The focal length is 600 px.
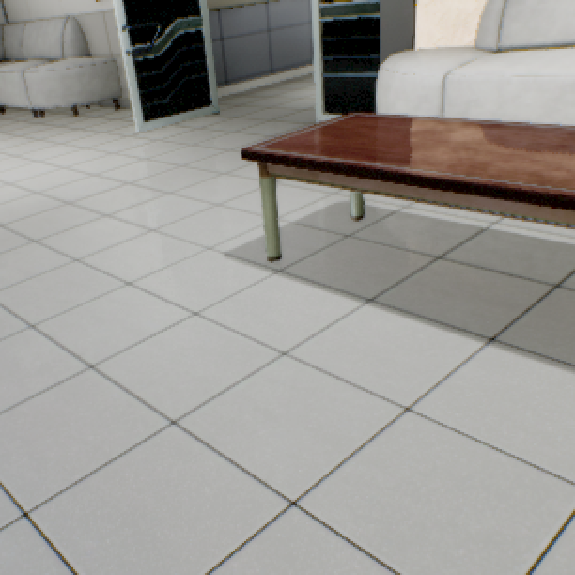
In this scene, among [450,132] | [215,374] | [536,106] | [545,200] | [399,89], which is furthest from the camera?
[399,89]

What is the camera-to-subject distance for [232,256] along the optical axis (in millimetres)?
2975

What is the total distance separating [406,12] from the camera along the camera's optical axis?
4.61m

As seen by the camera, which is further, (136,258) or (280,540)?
(136,258)

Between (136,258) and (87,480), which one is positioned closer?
(87,480)

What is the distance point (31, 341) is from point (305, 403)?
1.20m

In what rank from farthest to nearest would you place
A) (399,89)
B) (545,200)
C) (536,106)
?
1. (399,89)
2. (536,106)
3. (545,200)

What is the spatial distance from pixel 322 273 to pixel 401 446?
3.83 ft

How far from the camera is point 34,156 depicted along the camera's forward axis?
550cm

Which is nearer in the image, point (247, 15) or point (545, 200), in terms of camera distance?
point (545, 200)

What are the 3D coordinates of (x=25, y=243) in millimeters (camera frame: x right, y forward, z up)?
(-1549, 3384, 255)

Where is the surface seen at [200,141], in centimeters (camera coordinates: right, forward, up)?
(-81, 540, 129)

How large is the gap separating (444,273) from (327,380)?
3.00 ft

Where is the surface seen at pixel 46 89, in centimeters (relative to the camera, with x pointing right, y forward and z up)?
(-299, 719, 242)

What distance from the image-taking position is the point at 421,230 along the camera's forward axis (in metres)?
3.10

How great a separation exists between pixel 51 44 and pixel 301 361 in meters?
7.35

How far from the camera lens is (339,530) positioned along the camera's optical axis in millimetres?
1425

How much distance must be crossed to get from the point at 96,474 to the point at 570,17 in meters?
3.60

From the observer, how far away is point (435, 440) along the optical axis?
5.57ft

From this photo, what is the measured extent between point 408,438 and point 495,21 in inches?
126

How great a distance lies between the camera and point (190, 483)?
1.58m

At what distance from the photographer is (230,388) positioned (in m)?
1.97

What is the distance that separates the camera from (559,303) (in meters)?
2.35
